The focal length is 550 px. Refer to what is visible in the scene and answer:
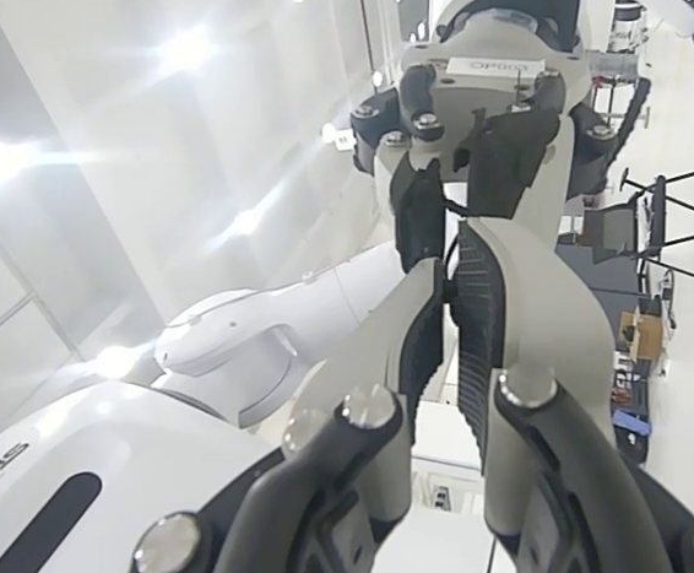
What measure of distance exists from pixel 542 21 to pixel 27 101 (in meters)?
4.630

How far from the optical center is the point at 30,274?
4.394 m

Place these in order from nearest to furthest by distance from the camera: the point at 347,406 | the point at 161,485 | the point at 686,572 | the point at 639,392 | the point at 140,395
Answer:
the point at 686,572
the point at 347,406
the point at 161,485
the point at 140,395
the point at 639,392

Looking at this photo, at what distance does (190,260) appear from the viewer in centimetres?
521.9

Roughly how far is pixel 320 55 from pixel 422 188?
644.4 centimetres

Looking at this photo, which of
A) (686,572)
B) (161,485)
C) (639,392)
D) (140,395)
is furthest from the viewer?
(639,392)

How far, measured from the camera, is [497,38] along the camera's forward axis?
0.202 metres

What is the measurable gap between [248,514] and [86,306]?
16.748ft

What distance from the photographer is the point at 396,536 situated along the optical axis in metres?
0.355

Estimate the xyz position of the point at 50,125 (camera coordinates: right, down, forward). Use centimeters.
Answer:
(-200.0, -114.9, 422.0)

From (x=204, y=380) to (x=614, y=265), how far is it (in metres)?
4.018

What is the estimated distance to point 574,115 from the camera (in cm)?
17.4

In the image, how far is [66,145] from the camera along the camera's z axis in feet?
13.938

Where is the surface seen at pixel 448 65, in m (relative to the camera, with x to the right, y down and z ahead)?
(0.039, -0.083, 0.196)

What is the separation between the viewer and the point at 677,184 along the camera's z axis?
3.389m

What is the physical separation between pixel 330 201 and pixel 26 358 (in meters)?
3.345

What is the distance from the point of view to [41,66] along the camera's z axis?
13.165 ft

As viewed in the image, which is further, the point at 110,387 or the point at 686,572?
the point at 110,387

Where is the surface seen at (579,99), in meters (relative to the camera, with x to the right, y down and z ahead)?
(0.086, -0.069, 0.184)

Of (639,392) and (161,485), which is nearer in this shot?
(161,485)

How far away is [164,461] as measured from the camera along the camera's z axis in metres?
0.414

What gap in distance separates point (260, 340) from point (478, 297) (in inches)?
19.06

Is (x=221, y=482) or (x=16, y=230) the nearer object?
(x=221, y=482)
